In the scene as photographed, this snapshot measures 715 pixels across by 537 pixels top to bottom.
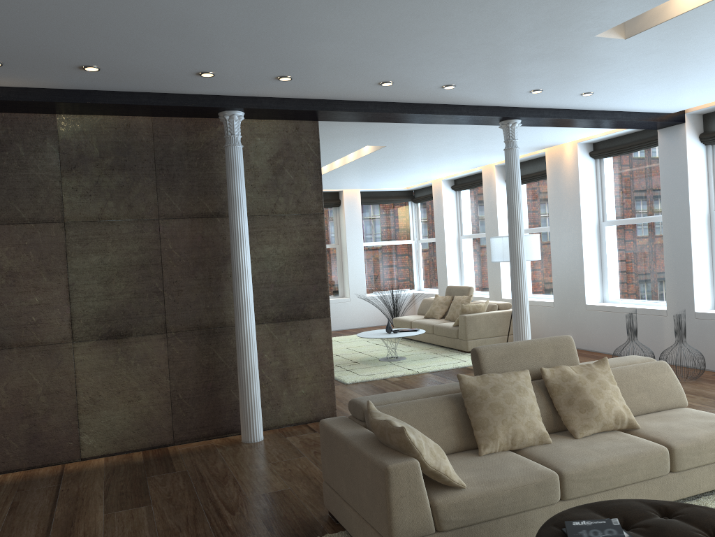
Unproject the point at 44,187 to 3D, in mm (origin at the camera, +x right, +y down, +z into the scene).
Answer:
(-2581, -670, 5103)

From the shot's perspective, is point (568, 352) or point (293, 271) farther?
point (293, 271)

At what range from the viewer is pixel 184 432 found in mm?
5516

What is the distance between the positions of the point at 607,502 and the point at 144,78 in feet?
13.5

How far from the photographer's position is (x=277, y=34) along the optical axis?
154 inches

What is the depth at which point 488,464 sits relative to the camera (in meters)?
3.40

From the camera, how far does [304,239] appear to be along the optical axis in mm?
5941

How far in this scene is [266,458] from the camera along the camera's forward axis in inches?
196

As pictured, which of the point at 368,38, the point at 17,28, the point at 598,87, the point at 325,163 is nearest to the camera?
the point at 17,28

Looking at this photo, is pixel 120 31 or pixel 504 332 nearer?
pixel 120 31

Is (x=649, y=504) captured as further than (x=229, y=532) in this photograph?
No

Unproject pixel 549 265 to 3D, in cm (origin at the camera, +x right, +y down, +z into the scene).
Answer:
(315, -5, 1012)

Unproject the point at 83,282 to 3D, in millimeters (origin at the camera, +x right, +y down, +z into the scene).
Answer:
(-2306, 120, 5210)

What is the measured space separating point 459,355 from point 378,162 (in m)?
3.19

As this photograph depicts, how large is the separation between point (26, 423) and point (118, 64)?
2965 millimetres

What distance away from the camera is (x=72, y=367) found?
5176 mm

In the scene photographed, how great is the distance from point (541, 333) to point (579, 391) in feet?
20.4

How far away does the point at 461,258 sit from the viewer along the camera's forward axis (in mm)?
12602

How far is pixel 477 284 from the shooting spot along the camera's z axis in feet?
39.8

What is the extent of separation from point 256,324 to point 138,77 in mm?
2362

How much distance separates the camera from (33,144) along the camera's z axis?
5.07 m

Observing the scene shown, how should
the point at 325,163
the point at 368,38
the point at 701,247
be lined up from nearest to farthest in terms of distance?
1. the point at 368,38
2. the point at 701,247
3. the point at 325,163

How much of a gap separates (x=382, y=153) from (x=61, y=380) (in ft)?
17.2
